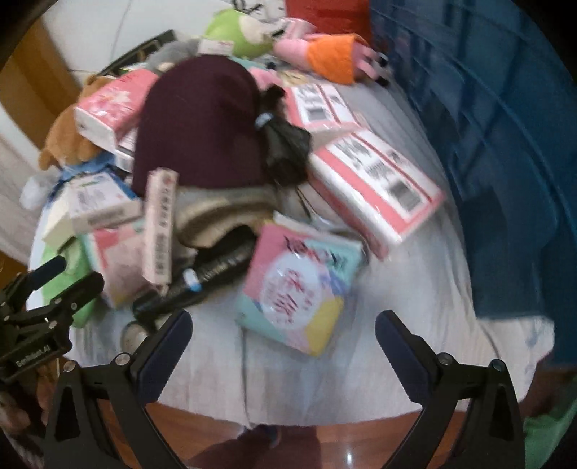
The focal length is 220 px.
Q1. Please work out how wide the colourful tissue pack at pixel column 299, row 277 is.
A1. Around 68 millimeters.

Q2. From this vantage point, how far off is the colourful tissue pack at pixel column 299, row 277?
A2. Around 143 millimeters.

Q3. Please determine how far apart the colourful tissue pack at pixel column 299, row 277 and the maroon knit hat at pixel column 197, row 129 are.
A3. Around 150 millimeters.

